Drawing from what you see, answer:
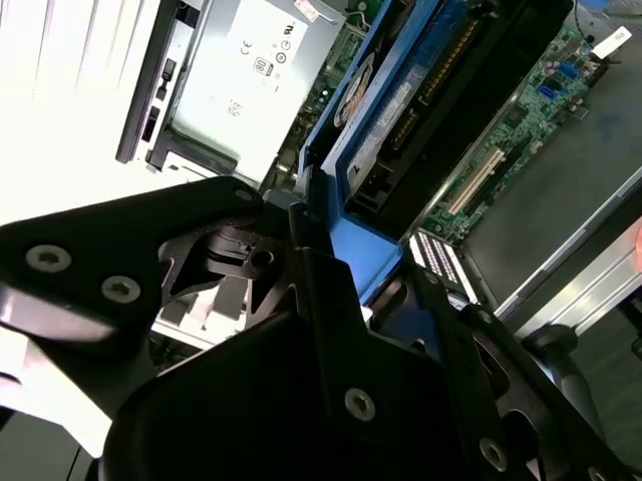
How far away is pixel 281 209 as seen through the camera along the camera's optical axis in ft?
0.398

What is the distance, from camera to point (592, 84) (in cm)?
39.0

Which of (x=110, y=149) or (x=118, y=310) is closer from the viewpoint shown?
(x=118, y=310)

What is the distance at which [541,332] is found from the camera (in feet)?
1.902

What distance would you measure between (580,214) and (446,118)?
0.255 meters

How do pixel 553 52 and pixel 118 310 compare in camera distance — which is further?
pixel 553 52

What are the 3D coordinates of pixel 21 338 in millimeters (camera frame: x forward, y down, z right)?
(64, 16, -49)

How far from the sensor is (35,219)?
0.072 meters

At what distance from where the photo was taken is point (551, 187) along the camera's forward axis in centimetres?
37.3

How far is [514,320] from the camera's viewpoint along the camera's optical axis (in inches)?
13.65

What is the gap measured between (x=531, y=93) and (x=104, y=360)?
1.466ft

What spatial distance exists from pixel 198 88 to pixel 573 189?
1.034 feet

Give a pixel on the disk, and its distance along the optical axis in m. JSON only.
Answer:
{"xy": [421, 89], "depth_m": 0.121}

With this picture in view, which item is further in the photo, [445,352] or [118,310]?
[445,352]

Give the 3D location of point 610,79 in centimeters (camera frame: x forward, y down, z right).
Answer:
(37.4, -15.2, 27.7)

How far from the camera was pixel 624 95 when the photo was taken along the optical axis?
350 mm

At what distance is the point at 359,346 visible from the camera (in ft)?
0.257

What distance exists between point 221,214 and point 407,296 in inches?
2.42
